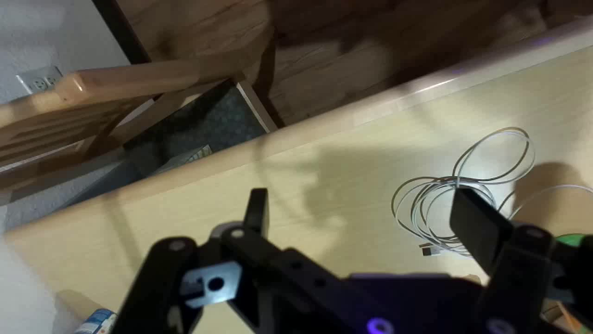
What's the range from the camera to point (294, 35)? Roughly is fine. -> approximately 123 cm
does point (383, 251) sit further than 30 cm away from the lens -> yes
Is it more than 90 cm from the camera to point (160, 17)? -> yes
Say the depth of point (262, 159). Roughly is fine. -> approximately 51 cm
Is point (70, 60) more distant from the camera than 60 cm? -> yes
How far does point (320, 274) lie from the point of view of this shot? Roughly is fine. -> approximately 9 cm
